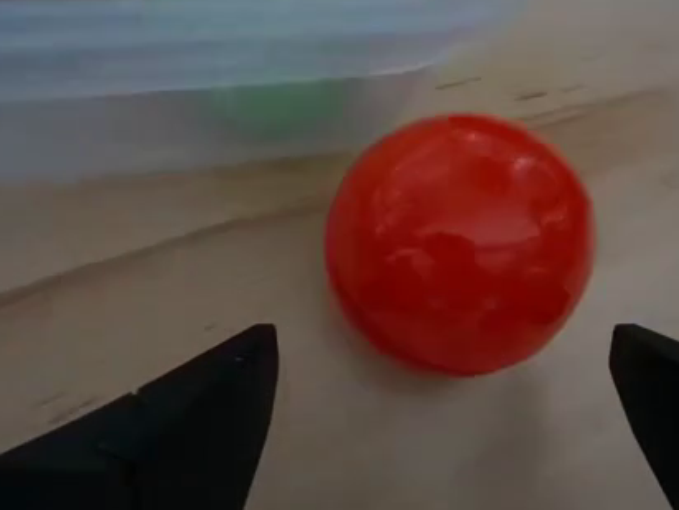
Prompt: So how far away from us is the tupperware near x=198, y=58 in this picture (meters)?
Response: Looks like 0.074 m.

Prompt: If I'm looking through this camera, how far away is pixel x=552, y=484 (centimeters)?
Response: Close to 11.8 cm.

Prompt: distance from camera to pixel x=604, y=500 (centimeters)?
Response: Maybe 11.7 cm.

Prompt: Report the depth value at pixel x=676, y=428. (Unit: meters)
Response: Roughly 0.081 m.

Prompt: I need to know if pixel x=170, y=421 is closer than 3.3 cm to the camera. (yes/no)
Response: no

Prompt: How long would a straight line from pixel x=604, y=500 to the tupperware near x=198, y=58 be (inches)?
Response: I get 4.9 in.

